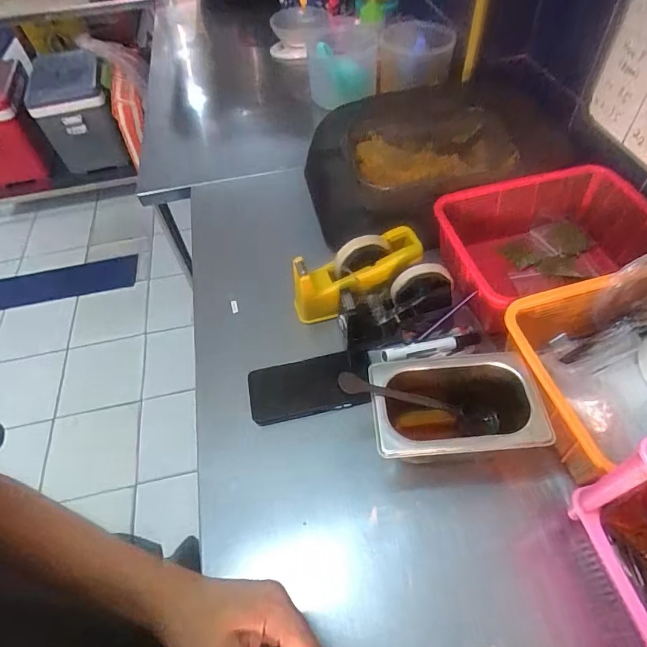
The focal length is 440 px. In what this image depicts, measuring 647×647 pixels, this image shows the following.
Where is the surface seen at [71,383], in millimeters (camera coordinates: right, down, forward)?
(-933, 221, 1668)

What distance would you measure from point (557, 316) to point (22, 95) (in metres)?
2.574

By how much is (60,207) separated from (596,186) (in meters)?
2.461

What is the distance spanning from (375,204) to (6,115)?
216.0 centimetres

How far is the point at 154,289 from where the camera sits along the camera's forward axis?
184.4 centimetres

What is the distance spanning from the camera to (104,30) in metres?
1.991

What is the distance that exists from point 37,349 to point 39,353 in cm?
2.7

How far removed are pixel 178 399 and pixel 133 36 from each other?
1577mm

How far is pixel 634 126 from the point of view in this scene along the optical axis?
2.079 feet

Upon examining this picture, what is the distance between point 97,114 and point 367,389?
7.152 feet

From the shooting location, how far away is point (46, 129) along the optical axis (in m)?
2.084

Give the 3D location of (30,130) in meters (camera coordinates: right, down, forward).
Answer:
(-1.389, -0.921, 2.129)

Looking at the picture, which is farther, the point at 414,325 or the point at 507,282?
the point at 507,282

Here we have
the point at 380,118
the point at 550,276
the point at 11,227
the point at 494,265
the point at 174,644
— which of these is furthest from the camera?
the point at 11,227

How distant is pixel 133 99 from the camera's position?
1957 mm

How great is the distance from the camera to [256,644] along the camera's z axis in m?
0.314

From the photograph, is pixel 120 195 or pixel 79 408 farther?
pixel 120 195

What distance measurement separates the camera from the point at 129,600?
32.5 centimetres

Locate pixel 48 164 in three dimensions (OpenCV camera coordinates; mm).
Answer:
(-1380, -802, 2247)

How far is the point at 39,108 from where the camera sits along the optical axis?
2.050 meters

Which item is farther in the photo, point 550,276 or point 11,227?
point 11,227

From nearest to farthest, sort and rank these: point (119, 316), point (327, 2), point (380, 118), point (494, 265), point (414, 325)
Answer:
point (414, 325) → point (494, 265) → point (380, 118) → point (327, 2) → point (119, 316)

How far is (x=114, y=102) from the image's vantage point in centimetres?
200.8
